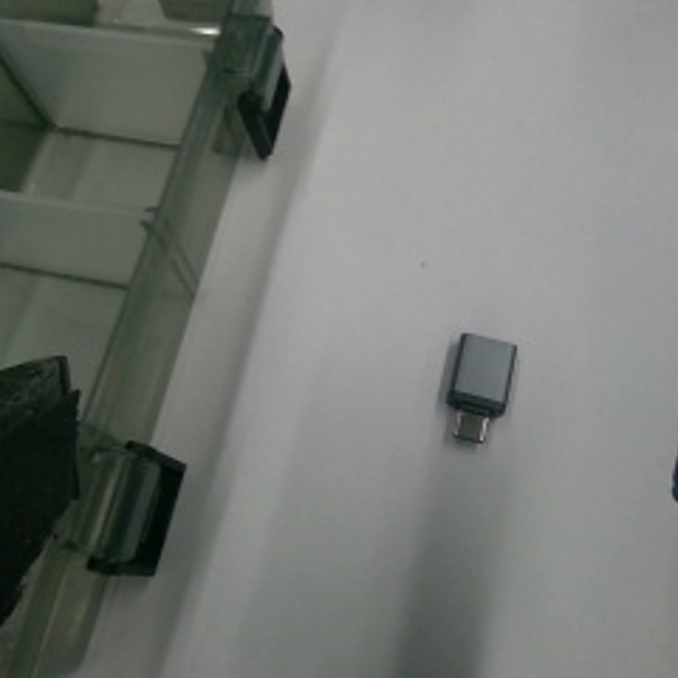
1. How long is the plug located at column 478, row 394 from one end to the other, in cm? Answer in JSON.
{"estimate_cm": 2.6}
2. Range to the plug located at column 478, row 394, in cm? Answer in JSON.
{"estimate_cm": 15.2}
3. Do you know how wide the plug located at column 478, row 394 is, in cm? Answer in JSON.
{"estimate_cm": 1.4}
